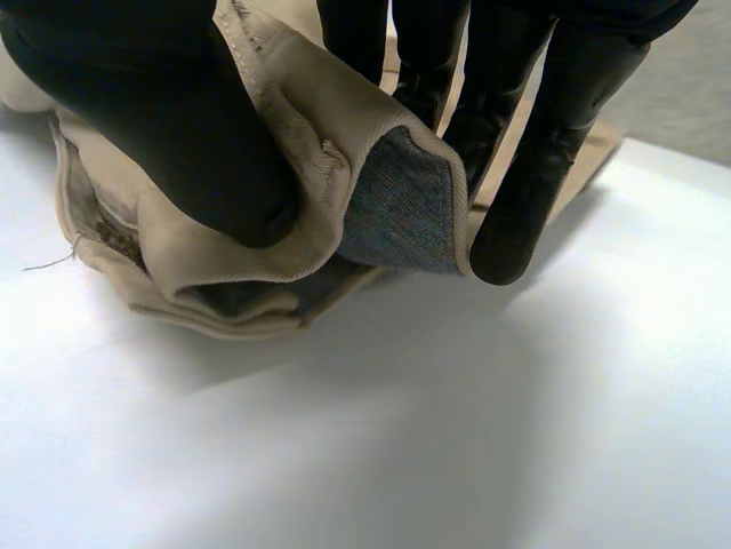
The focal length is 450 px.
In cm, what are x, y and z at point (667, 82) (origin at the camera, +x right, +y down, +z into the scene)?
(35.7, -21.9, 52.0)

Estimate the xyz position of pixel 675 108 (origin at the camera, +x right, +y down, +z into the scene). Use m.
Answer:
(0.366, -0.190, 0.519)

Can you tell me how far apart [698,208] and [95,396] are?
14.87 inches

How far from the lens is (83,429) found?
171mm

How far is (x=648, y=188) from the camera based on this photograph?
13.05 inches

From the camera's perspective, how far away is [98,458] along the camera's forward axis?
0.537 ft

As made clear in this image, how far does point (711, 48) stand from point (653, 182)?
0.27m

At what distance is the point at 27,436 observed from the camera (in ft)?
0.55

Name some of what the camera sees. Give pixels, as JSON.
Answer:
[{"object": "tan cloth", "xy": [323, 206]}]

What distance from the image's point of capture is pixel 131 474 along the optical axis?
0.16 metres

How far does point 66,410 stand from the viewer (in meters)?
0.18

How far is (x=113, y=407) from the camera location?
17.7 centimetres

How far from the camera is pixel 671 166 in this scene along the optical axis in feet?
1.47
